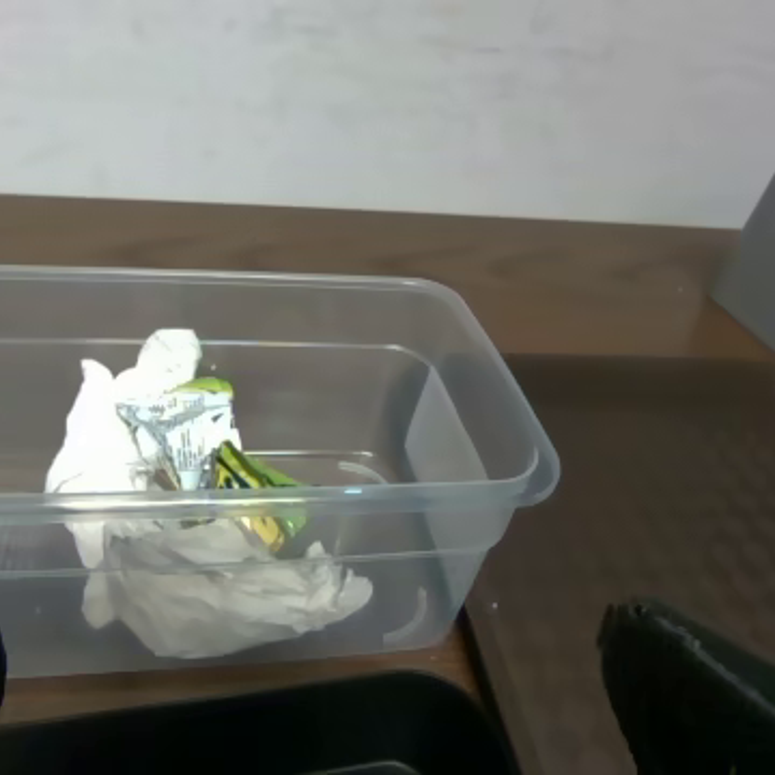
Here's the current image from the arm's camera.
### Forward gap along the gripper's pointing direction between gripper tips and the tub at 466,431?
17.3 cm

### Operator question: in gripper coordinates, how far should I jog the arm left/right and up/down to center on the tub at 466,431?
6.7 cm to the right; 6.6 cm down

